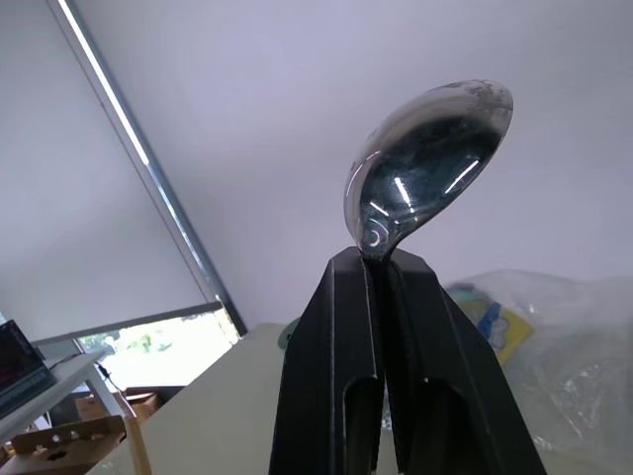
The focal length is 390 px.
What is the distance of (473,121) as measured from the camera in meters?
0.08

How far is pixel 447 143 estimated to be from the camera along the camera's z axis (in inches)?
3.21

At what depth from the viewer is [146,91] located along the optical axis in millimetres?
838

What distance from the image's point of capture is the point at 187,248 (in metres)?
1.00

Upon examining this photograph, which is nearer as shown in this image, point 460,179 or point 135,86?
point 460,179

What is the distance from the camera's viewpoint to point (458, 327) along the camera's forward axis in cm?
6.8

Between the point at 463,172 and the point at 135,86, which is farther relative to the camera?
the point at 135,86

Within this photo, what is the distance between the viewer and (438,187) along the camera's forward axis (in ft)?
0.27

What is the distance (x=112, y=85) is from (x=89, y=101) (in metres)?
0.09

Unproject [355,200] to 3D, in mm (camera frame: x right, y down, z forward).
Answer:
(10, -9, 92)

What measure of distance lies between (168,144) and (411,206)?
34.66 inches

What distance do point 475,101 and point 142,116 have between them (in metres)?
0.92

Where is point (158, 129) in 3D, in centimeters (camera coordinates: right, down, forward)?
(-33.9, -24.2, 86.4)

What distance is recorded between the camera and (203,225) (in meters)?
0.94

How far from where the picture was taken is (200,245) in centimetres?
98.6

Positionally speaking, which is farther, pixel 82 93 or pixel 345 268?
pixel 82 93

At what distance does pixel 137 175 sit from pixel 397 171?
98.3cm

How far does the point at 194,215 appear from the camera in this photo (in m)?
0.94

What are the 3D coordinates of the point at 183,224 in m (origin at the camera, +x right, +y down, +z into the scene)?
(-0.315, -0.033, 0.964)

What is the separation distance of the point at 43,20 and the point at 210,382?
89.6cm
